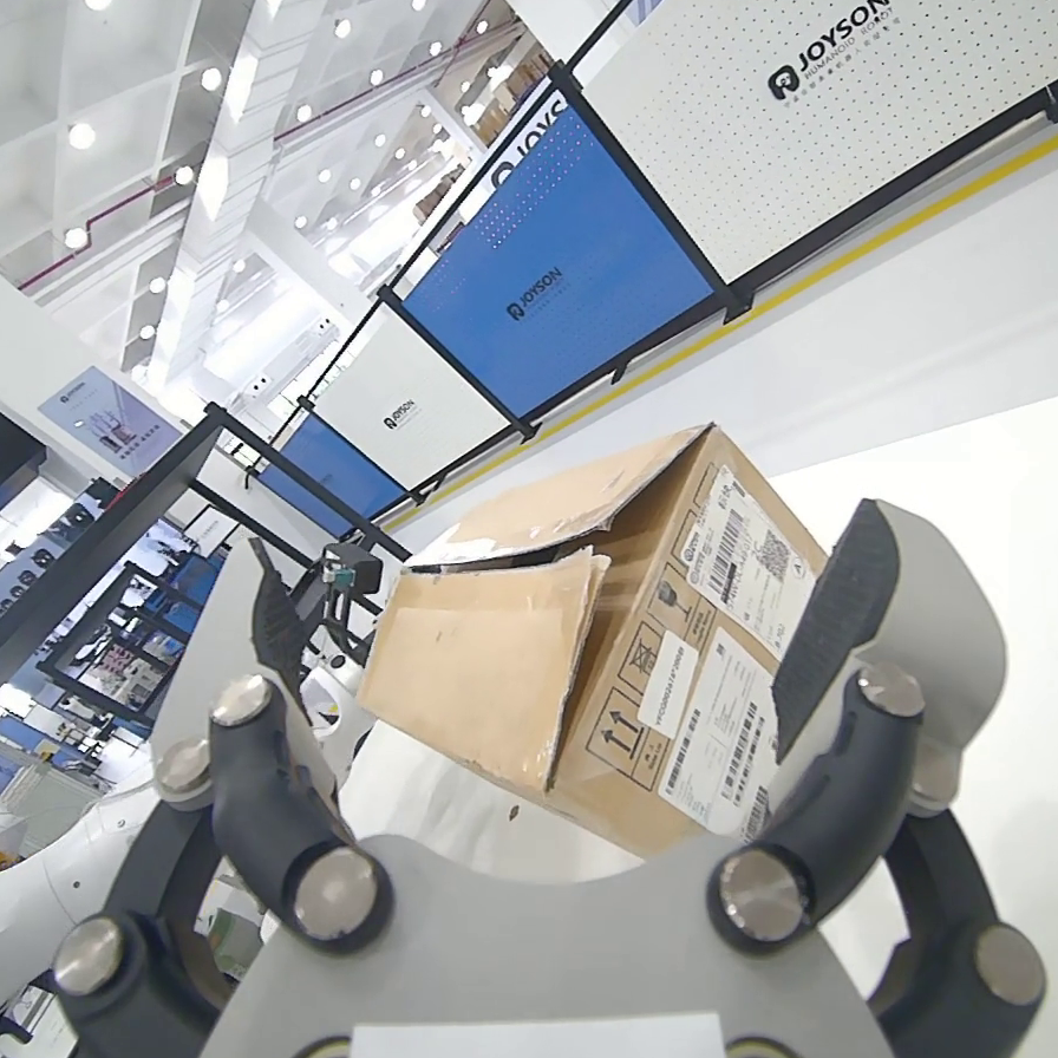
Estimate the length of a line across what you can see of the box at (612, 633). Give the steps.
Actual size ≈ 23.0 cm
Edge pixels: (530, 799), (715, 428)
Size in the image = √((715 − 530)² + (799 − 428)²) = 415 px
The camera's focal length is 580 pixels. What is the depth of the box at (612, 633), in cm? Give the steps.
Distance from the camera = focal length × actual size / size in the image = 580 × 23.0 / 415 = 32.1 cm
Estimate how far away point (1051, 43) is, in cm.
148.3
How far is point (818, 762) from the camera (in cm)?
7.0
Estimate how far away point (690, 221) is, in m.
2.26
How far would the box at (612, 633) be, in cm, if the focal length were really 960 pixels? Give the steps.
Distance from the camera = focal length × actual size / size in the image = 960 × 23.0 / 415 = 53.2 cm
